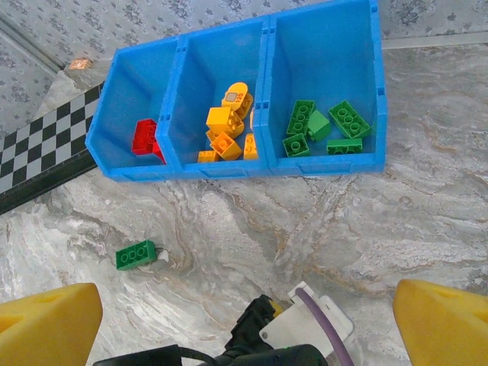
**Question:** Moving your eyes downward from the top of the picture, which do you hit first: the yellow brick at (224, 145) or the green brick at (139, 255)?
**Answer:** The yellow brick.

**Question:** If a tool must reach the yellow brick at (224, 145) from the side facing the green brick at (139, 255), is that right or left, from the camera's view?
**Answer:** Left.

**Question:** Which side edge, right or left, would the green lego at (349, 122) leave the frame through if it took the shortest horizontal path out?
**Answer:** Right.

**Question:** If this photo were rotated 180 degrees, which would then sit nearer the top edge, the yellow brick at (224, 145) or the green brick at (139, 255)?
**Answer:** The green brick.

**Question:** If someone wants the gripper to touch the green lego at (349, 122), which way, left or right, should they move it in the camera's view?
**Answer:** Right.

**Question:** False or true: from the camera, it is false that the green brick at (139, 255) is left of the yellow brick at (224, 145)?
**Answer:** False.

